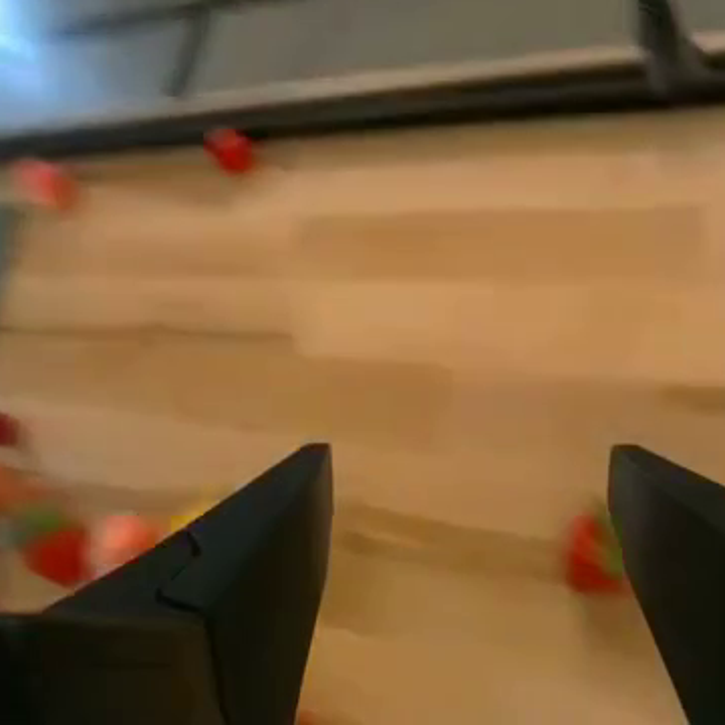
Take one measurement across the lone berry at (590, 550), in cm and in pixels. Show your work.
True span ≈ 3.2 cm
Endpoints: (584, 515), (597, 592)
Span in pixels = sqrt((597 - 584)^2 + (592 - 515)^2) = 78 px
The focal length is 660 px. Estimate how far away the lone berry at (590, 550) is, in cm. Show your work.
Depth = focal length * true span / span in pixels = 660 * 3.2 / 78 = 27.1 cm
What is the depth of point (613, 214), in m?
0.322
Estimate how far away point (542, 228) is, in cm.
33.4
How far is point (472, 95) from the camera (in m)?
0.361
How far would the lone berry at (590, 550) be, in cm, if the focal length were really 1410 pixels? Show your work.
Depth = focal length * true span / span in pixels = 1410 * 3.2 / 78 = 57.8 cm
